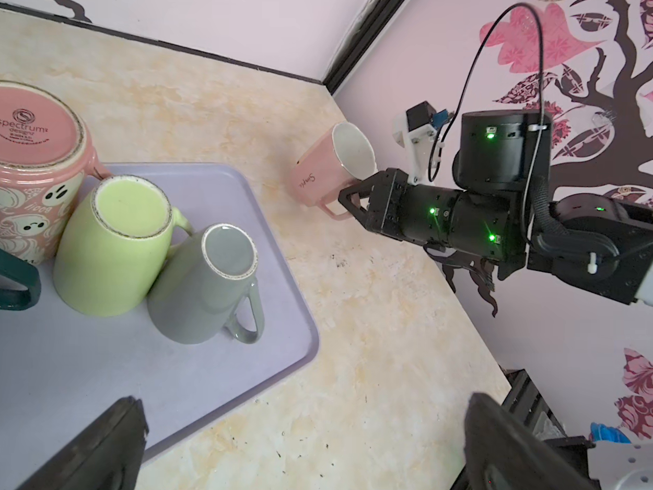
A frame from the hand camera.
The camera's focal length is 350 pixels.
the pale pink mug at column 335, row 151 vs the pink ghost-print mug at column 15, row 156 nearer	pink ghost-print mug
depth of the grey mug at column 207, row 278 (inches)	11
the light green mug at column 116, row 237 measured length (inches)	5
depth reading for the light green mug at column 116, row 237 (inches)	10
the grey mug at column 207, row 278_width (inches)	4
